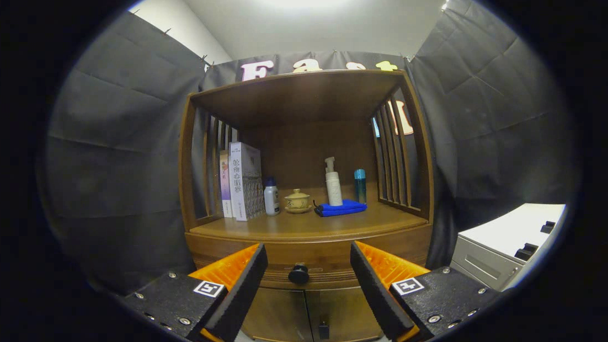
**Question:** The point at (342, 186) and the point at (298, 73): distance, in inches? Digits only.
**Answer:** 18.7

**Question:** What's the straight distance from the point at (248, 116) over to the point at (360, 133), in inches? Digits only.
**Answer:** 16.8

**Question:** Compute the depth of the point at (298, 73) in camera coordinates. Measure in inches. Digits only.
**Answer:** 13.9

